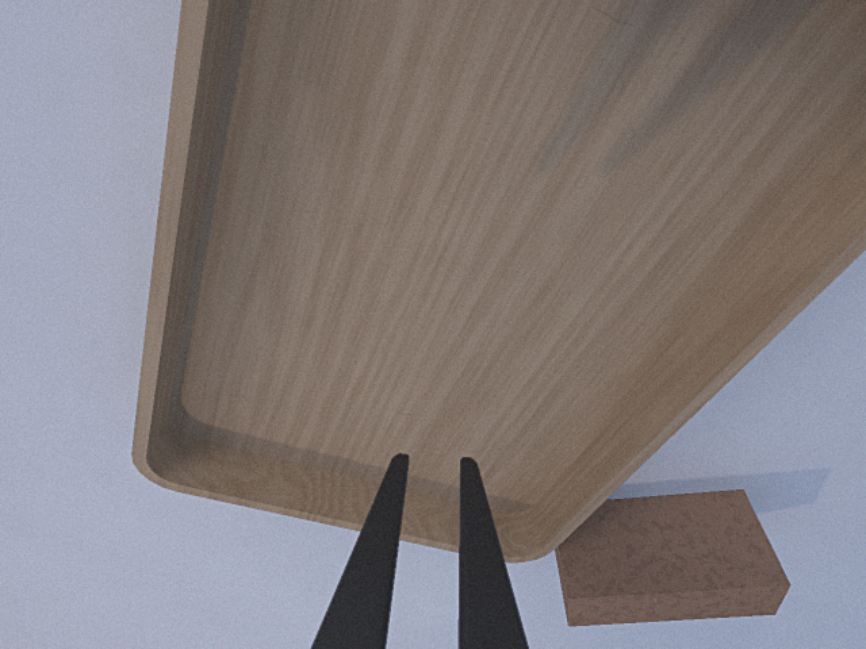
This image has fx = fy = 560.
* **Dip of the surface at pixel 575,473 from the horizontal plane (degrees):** 89
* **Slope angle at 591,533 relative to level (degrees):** 90
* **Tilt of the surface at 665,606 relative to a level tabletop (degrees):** 0
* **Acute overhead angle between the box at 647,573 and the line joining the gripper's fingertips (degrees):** 9
